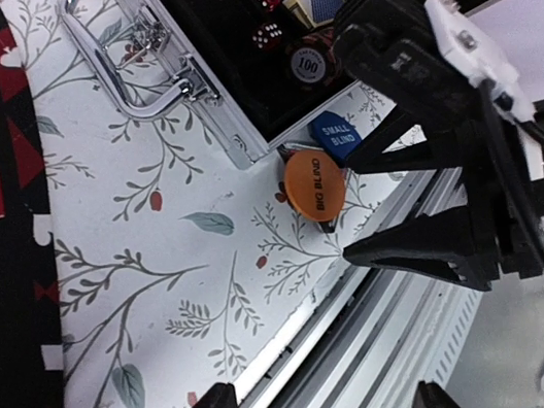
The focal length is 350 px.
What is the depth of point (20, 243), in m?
0.115
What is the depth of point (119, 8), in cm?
16.4
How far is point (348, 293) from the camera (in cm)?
26.3
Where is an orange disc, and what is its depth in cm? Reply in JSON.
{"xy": [314, 184], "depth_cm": 22.2}
